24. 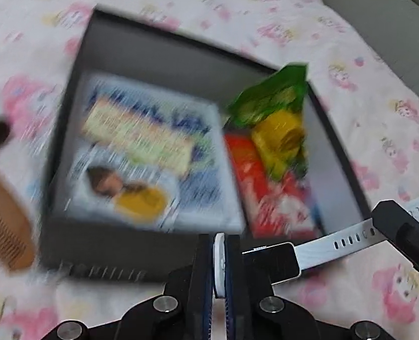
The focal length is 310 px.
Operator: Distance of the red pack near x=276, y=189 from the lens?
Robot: 337 millimeters
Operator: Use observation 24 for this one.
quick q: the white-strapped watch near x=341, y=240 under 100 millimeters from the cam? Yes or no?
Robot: No
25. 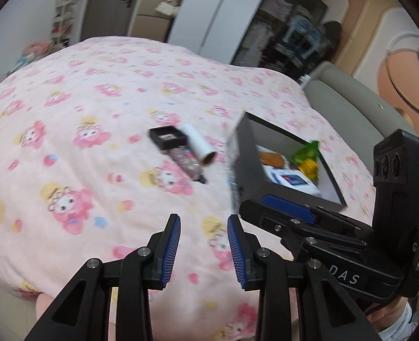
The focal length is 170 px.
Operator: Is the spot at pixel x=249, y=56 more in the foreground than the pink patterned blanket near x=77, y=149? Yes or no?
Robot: No
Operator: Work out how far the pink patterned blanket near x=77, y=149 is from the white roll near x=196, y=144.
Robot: 256 millimeters
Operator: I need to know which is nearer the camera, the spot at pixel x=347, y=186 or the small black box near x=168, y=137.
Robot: The small black box near x=168, y=137
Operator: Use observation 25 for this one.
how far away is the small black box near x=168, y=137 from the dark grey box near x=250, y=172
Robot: 185 millimeters
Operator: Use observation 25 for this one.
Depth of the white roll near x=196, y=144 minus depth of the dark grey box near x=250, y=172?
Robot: 53 millimeters
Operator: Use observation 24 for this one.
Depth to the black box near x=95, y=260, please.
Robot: 197 millimeters
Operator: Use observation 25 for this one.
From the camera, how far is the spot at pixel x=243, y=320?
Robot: 198 millimeters
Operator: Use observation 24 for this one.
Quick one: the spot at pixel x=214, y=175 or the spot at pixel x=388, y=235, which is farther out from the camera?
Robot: The spot at pixel x=214, y=175
